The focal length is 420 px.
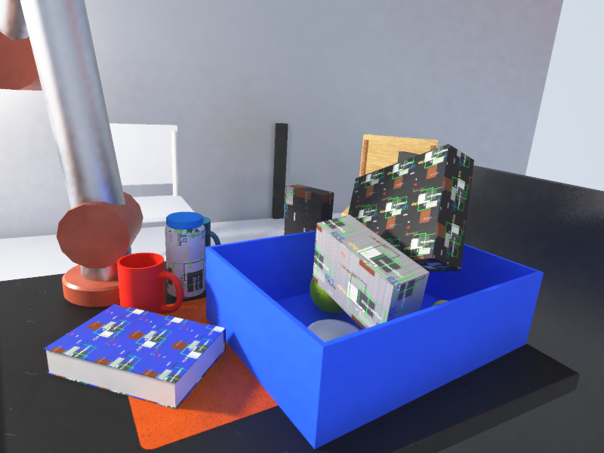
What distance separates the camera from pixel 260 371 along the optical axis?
1.677 feet

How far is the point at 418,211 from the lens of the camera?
585 millimetres

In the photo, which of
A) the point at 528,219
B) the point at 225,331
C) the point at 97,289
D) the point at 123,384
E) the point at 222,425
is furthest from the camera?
the point at 528,219

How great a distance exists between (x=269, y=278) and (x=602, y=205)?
55.6cm

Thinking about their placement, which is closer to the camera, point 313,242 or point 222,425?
point 222,425

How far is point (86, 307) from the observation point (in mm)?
670

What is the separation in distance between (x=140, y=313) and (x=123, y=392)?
0.130m

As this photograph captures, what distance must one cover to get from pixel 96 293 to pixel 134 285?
4.31 inches

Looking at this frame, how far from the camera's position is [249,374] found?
1.747 ft

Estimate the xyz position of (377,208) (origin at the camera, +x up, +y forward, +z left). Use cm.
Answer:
(2.9, 67.0, -12.1)

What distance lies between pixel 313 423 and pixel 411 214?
31.4cm

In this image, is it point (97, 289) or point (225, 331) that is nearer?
point (225, 331)

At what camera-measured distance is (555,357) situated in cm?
76.2

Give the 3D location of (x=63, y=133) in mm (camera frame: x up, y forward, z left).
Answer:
(138, 613, 353)

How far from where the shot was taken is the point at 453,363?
53.3cm

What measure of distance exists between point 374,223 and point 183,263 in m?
0.320

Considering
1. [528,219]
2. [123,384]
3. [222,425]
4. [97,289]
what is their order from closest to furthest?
[222,425] < [123,384] < [97,289] < [528,219]

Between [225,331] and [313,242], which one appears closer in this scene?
[225,331]

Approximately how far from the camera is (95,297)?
662 mm

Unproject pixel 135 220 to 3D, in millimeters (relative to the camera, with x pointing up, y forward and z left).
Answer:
(10, 706, 283)

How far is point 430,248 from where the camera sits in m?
0.541

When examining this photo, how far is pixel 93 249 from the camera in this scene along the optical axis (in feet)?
2.136

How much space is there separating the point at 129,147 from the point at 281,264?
177.5cm
